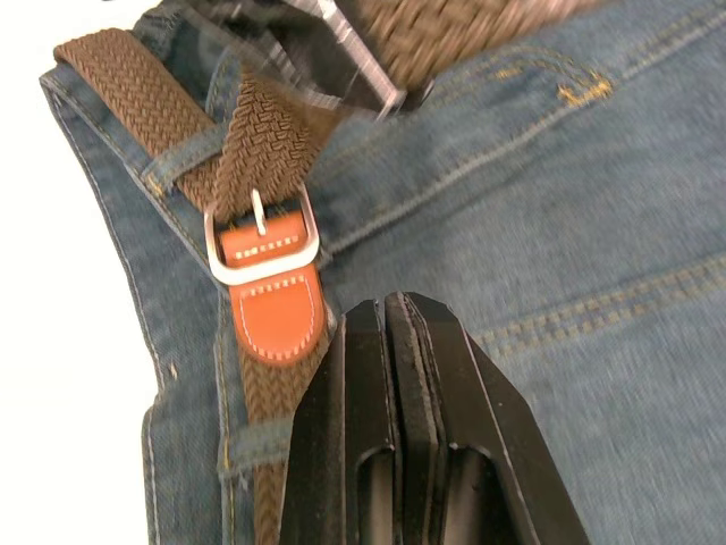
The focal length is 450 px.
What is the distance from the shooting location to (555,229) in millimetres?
166

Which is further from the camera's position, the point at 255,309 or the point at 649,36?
the point at 649,36

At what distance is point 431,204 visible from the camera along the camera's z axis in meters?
0.178

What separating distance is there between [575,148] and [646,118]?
29 mm

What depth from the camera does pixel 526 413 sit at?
6.4 cm

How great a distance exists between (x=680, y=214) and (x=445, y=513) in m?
0.149

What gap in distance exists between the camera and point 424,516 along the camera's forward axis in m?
0.063

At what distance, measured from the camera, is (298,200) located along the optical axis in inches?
5.67

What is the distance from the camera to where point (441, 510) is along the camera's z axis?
0.203ft

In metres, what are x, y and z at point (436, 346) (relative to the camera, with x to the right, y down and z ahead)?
(0.011, 0.012, 0.072)

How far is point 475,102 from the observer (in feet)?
0.628

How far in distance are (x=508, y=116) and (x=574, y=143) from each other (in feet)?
0.093

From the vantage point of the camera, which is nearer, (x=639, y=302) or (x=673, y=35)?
(x=639, y=302)

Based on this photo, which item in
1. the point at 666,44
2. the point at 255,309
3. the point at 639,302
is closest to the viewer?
the point at 255,309

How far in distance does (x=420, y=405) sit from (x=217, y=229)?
9.3cm

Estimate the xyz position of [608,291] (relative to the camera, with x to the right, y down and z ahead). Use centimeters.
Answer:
(8.4, 0.8, 15.4)

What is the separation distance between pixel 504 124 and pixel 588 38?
56 mm

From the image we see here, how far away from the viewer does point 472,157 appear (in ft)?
0.598

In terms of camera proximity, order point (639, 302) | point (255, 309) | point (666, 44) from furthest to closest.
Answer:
point (666, 44) > point (639, 302) > point (255, 309)

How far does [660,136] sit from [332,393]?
170 mm

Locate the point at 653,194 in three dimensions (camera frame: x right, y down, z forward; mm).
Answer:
(105, -27, 162)

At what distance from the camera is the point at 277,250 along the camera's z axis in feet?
0.425

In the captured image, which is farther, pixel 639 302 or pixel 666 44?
pixel 666 44
